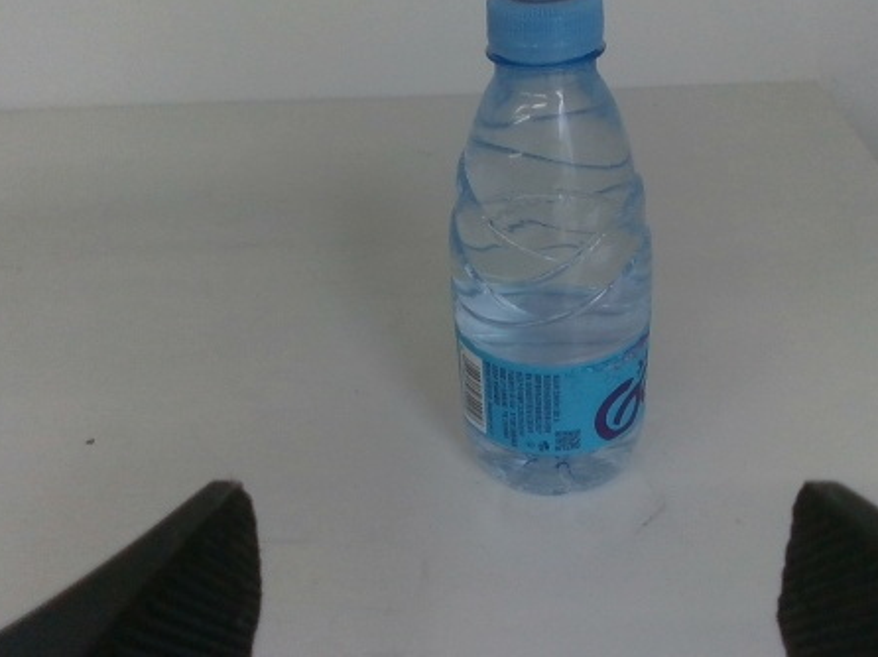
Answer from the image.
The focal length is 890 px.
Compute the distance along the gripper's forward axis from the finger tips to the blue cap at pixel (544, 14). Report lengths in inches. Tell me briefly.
Approximately 5 inches.

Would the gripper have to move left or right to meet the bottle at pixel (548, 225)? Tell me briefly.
Easy: right.

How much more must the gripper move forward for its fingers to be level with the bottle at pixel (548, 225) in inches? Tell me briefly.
6 inches ahead.

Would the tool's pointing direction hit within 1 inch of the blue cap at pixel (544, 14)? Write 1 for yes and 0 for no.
0

